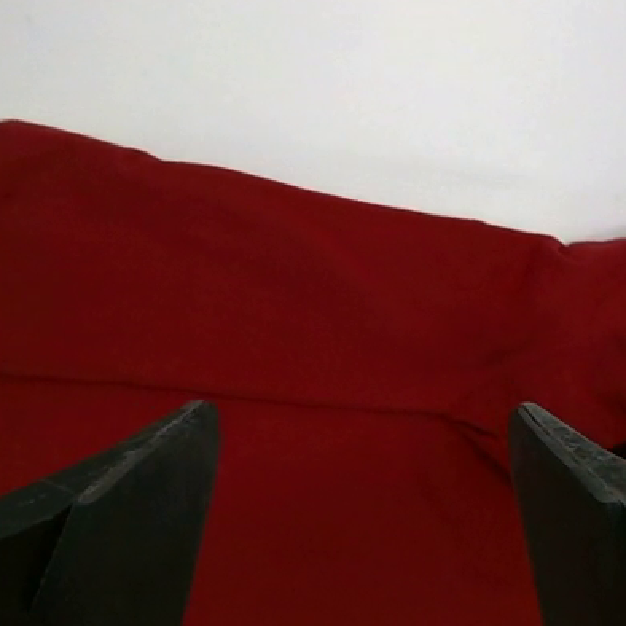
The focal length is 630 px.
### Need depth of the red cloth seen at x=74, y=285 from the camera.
Its depth is about 0.325 m.

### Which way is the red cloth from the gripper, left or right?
Going by the photo, left.

